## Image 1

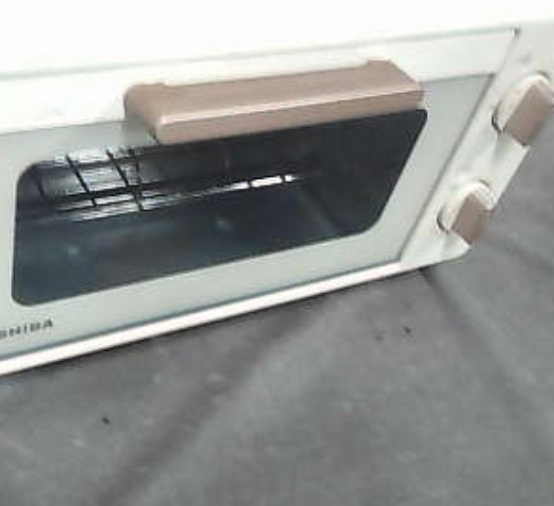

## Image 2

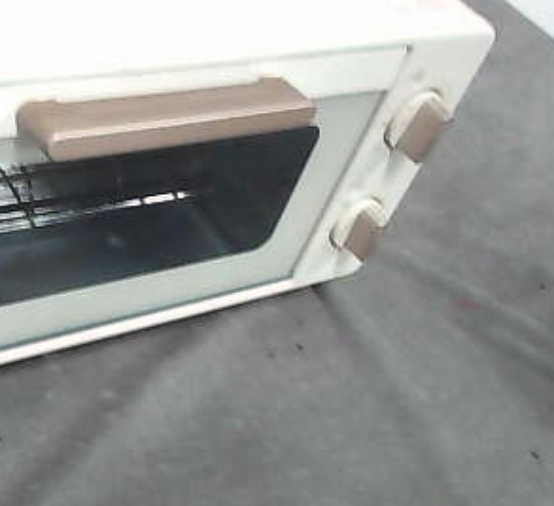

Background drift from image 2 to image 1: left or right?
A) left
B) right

B

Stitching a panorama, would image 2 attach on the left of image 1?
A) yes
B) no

B

